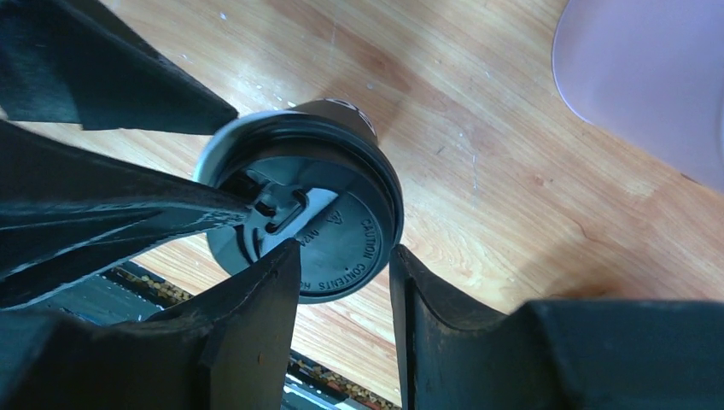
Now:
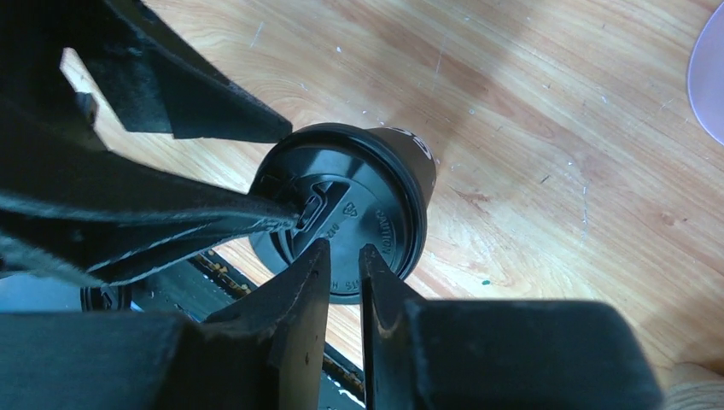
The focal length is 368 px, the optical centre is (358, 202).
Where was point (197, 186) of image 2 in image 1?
moved
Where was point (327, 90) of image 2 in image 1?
[215, 63]
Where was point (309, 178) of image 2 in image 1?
moved
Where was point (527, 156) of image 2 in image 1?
[423, 129]
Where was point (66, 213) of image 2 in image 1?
moved
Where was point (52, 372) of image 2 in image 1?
on the gripper
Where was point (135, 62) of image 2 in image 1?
moved
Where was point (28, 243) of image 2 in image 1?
moved
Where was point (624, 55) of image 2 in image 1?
[503, 33]
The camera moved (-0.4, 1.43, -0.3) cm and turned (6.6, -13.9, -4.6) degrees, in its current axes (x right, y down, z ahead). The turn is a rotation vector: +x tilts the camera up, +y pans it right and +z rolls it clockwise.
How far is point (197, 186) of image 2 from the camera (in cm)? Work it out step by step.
Match in image 1: it moved, so can't triangulate
Depth by eye ≈ 12.5 cm
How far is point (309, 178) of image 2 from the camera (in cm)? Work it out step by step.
Match in image 1: it moved, so can't triangulate
Depth by eye ≈ 16.3 cm
